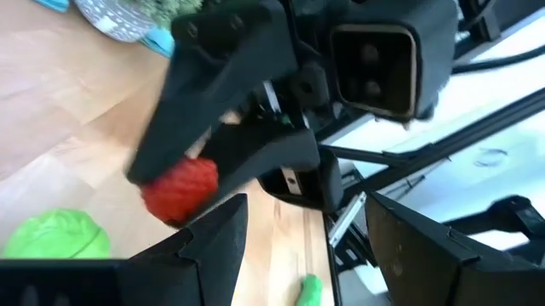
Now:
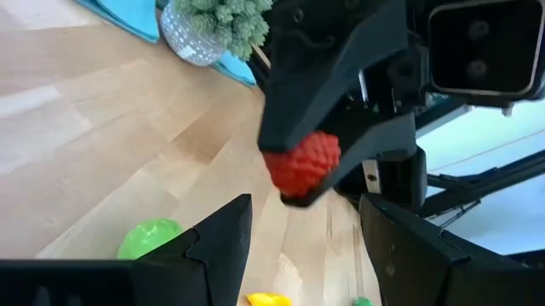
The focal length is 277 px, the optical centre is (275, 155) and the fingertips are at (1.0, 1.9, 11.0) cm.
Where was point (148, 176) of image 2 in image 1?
[55, 162]
